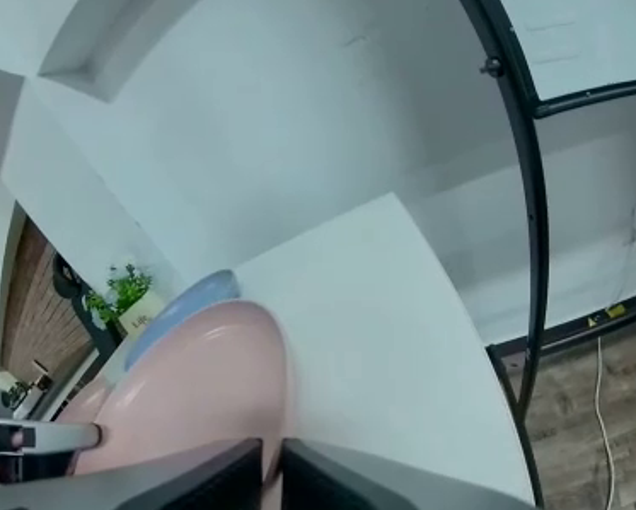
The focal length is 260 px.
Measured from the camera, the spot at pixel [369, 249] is 326 millimetres away.
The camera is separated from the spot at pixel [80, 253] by 605 millimetres.
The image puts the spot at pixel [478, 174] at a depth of 584 millimetres.
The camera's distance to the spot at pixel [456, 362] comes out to 144 millimetres.
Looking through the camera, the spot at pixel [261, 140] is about 606 millimetres away.
